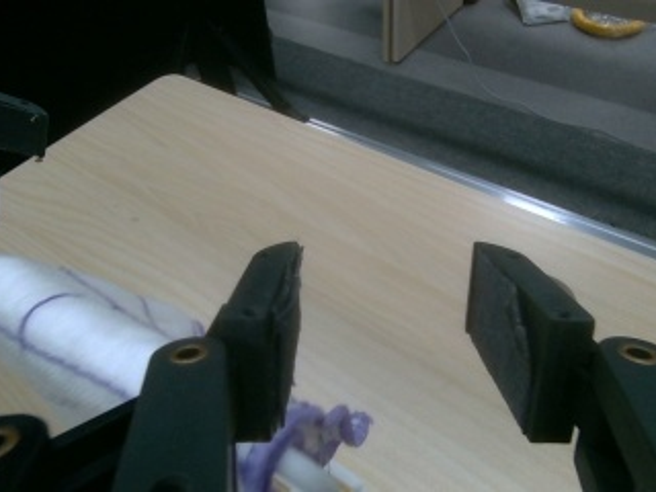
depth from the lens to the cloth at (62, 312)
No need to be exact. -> 14 cm.
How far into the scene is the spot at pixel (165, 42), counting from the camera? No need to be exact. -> 137 cm.
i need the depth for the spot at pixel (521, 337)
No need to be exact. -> 8 cm.
